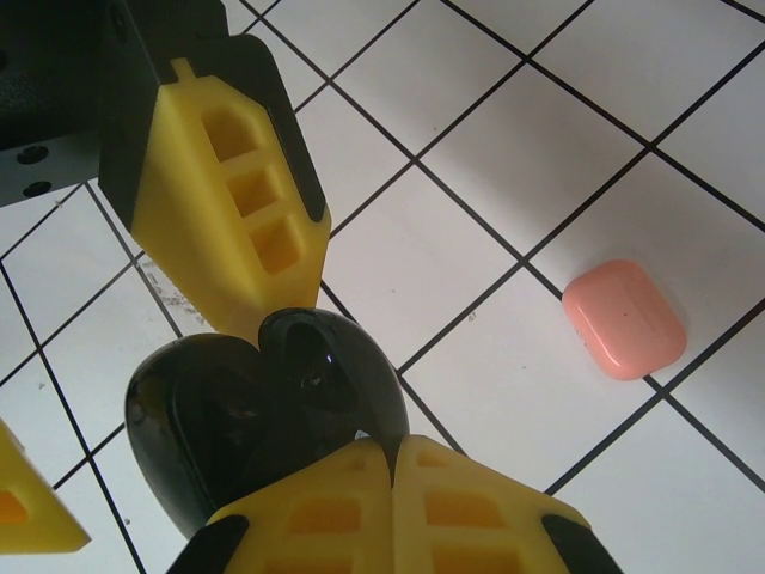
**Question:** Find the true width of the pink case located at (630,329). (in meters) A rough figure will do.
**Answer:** Probably around 0.04 meters.

